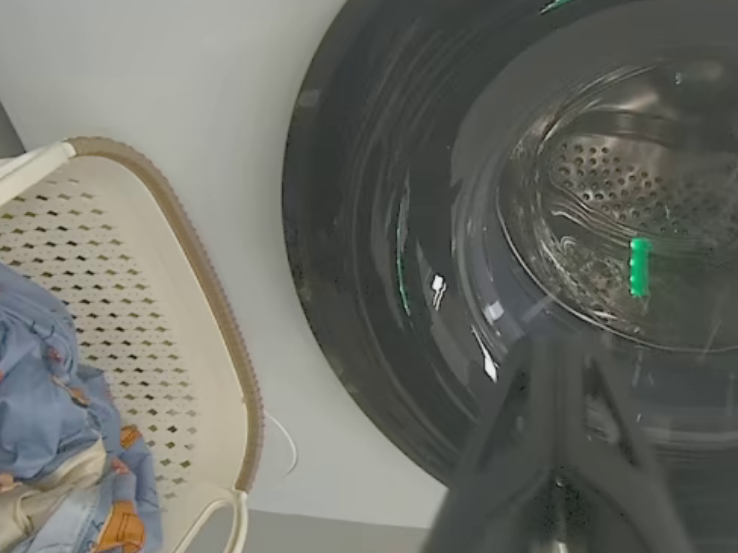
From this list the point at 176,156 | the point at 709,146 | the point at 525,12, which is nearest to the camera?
the point at 525,12

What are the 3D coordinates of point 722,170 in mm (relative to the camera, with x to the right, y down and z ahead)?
(217, -65, 430)

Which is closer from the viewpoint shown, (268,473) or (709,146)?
(709,146)

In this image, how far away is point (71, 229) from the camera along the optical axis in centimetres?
54.1

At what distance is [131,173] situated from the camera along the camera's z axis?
49.6cm

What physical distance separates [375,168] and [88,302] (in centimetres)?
25.9

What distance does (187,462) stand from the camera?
605 mm

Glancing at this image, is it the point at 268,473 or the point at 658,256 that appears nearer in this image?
the point at 658,256

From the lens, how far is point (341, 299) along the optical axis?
48.8cm

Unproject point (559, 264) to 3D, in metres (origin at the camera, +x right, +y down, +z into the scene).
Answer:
(0.131, -0.007, 0.514)

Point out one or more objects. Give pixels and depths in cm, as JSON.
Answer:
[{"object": "door", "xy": [367, 143], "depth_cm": 41.5}]

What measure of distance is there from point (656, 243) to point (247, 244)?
0.27 metres

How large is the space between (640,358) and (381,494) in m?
0.27

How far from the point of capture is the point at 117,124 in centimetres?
51.0

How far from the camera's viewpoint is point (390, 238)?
45.1 cm

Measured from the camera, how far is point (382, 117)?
0.40 metres

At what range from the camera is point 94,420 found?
566 mm

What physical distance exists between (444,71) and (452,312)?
169 millimetres
